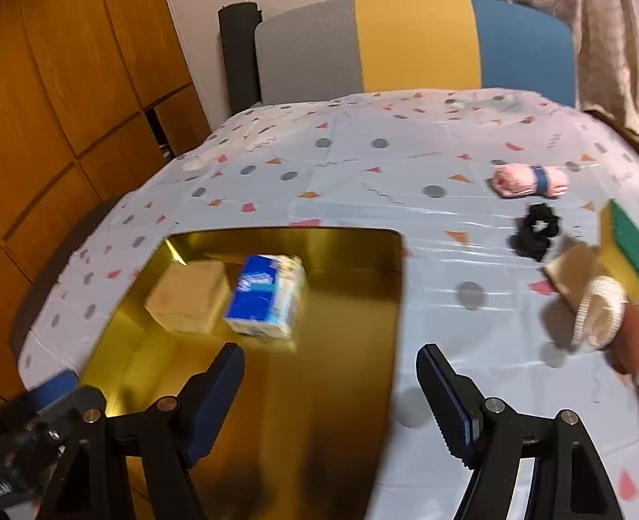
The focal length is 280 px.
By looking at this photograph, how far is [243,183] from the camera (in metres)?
0.453

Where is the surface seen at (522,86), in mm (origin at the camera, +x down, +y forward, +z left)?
(-548, 582, -619)

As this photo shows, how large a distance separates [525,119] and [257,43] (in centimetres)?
88.9

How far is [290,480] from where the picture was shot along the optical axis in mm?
153

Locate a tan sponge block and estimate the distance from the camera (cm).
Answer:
(190, 297), 23.5 cm

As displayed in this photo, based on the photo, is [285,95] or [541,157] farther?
[285,95]

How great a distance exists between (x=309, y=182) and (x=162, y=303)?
0.263 meters

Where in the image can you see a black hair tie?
(537, 230)

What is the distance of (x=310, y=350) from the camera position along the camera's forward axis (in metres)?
0.223

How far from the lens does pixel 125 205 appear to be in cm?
56.4

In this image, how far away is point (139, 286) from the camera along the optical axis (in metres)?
0.271

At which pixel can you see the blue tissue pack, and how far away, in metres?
(268, 301), 0.227 metres

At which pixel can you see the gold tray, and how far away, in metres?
(332,409), 0.186 metres

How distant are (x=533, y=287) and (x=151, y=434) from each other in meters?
0.303

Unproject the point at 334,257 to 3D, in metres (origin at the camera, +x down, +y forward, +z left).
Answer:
(-0.002, 0.268, -0.014)

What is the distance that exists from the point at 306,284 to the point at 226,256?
0.107m

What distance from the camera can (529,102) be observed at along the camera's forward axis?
0.462 metres

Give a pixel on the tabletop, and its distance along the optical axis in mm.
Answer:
(424,170), 385 mm

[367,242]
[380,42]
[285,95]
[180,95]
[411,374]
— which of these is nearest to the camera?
[411,374]

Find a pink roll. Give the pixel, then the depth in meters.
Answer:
(527, 182), 0.283 meters

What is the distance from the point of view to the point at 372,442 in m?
0.163

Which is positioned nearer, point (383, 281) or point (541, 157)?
point (383, 281)

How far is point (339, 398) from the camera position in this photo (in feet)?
0.626
